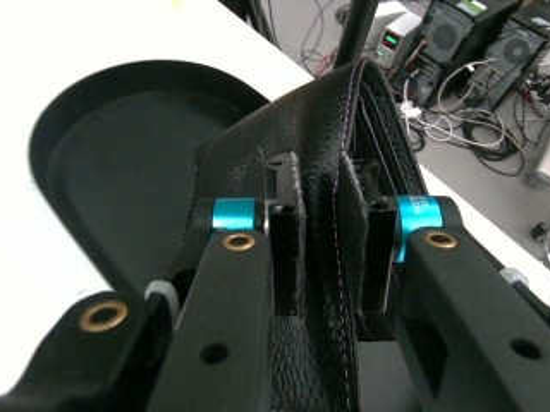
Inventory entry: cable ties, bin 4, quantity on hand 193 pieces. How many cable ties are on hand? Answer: 193 pieces
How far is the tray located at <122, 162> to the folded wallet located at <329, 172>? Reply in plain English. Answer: Best guess: 18.5 cm.
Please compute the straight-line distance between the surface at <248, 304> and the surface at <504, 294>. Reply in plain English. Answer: It comes to 4.2 cm.
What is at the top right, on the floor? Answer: Computer equipment and tangled cables
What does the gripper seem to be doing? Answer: Gripping a black leather wallet
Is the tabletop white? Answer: Yes, the tabletop is white.
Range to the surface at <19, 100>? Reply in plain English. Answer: I'd say 27.9 cm.
